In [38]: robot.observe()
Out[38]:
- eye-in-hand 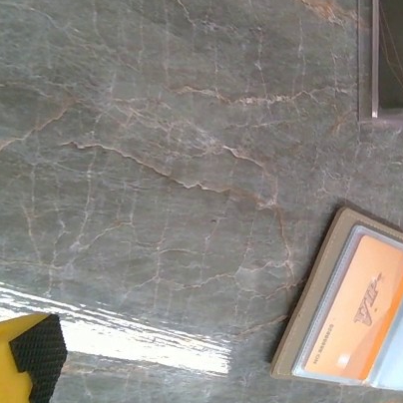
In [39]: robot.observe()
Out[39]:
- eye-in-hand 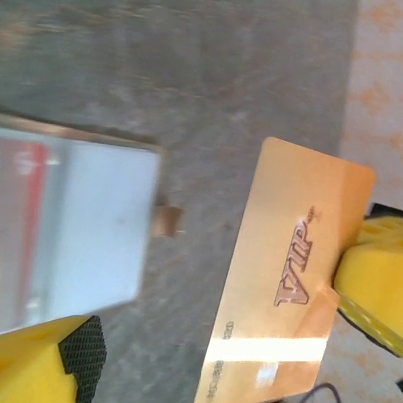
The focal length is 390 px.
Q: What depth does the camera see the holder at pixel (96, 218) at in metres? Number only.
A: 0.211
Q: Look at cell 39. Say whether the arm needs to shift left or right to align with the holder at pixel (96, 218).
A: left
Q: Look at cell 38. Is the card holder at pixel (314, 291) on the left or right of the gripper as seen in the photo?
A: right
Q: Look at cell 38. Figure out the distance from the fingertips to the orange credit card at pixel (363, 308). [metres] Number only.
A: 0.164
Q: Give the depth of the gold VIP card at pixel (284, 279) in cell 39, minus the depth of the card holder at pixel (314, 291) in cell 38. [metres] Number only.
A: -0.102
